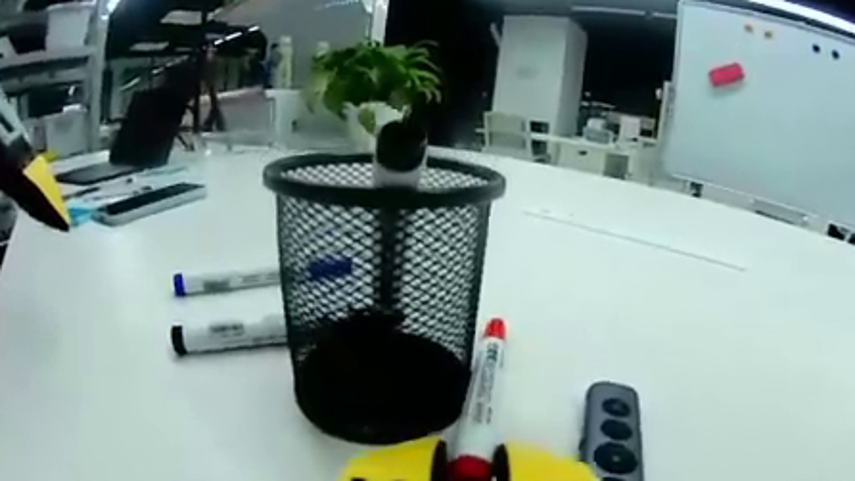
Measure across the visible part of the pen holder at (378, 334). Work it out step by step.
Actual size ~ 6.8 cm
Edges: (284, 299), (478, 299)
Apparent size = 478 - 284 = 194 px
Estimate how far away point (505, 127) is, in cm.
349.6
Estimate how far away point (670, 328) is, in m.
0.253
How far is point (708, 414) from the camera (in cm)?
16.4
